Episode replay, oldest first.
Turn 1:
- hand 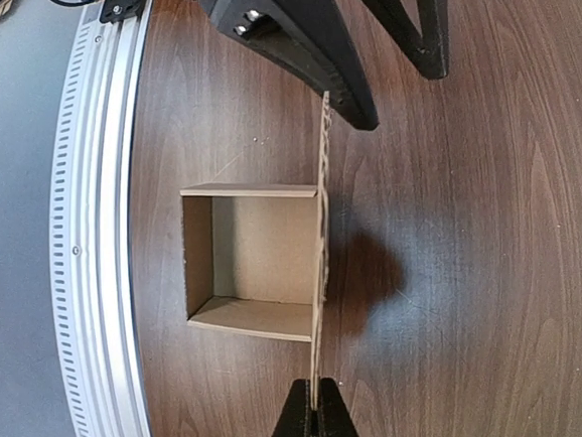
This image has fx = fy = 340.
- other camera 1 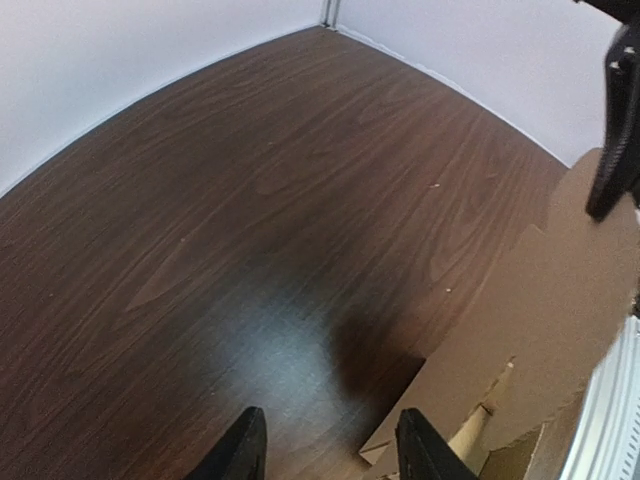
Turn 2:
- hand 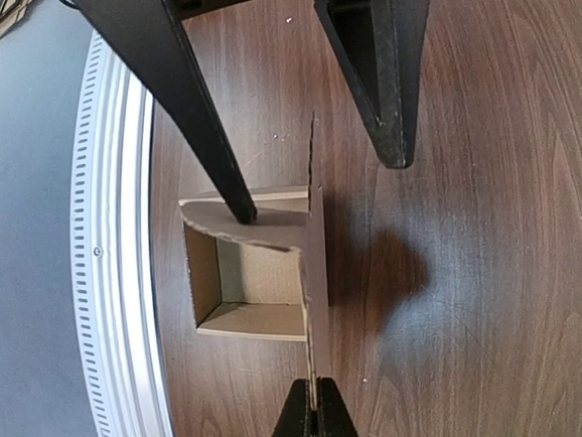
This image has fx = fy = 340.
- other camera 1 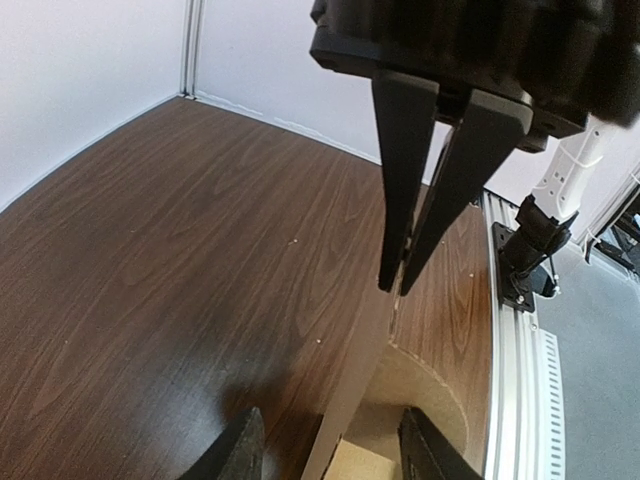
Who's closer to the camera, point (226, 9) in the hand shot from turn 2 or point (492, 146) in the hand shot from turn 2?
point (492, 146) in the hand shot from turn 2
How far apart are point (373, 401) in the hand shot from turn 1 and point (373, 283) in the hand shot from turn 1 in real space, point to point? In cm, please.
11.4
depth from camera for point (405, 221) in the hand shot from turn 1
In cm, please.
29.5
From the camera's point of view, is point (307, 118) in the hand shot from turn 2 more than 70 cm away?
No.
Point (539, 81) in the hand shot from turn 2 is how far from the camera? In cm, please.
26.5
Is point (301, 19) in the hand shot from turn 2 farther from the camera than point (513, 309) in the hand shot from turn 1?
Yes.
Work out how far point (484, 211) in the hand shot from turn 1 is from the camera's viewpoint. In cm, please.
28.2
